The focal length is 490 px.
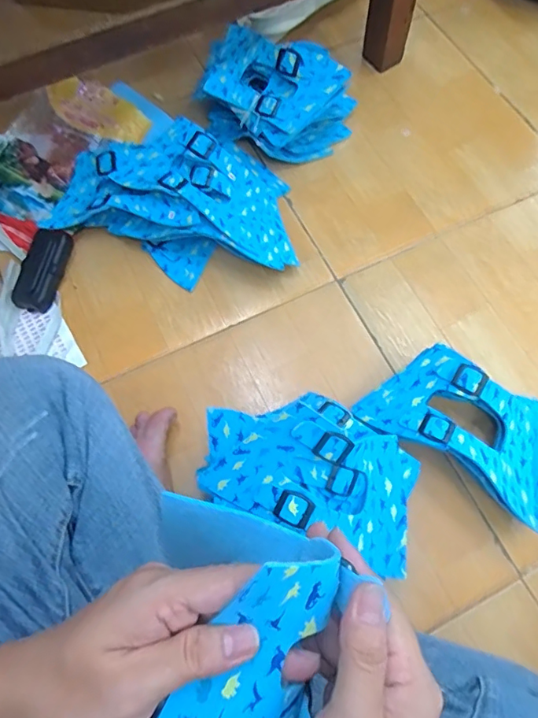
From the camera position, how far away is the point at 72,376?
0.383m

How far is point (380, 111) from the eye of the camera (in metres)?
0.781

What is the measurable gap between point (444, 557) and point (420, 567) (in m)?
0.029

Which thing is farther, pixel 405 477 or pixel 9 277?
pixel 9 277

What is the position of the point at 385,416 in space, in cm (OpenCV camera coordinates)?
(12.9, 6.4, 54.4)

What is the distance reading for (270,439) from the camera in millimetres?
446

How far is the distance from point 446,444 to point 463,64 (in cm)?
66.9

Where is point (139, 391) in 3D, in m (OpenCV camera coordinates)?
(-0.157, 0.040, 0.592)

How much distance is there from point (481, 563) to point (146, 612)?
1.431 ft

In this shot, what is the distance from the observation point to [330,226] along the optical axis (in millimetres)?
687

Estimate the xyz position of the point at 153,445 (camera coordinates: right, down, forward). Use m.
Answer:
(-0.123, 0.092, 0.523)

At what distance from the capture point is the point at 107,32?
550mm

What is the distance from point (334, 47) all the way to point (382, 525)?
0.780m

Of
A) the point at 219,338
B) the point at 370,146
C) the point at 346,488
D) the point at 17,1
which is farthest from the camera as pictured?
the point at 17,1

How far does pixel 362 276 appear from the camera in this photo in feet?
2.129

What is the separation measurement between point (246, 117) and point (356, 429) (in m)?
0.465

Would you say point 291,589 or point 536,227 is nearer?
point 291,589

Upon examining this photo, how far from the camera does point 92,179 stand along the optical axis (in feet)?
2.180

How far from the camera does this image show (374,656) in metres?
0.214

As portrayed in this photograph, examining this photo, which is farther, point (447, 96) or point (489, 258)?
point (447, 96)

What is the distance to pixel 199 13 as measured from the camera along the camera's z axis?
58.9 centimetres

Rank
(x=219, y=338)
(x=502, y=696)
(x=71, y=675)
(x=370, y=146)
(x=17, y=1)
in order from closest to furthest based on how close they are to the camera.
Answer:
(x=71, y=675) → (x=502, y=696) → (x=219, y=338) → (x=370, y=146) → (x=17, y=1)

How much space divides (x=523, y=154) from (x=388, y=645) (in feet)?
2.462
